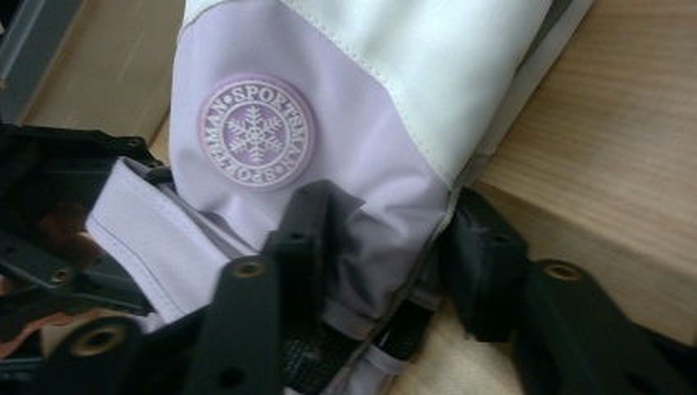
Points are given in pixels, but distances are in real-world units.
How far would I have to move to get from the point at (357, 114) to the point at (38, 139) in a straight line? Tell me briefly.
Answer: ~161 mm
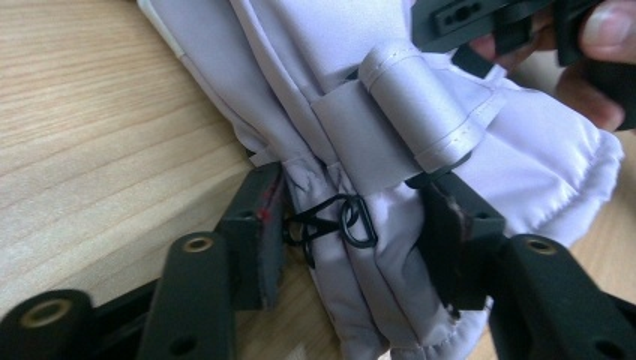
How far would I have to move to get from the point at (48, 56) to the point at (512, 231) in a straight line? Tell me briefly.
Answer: ~145 mm
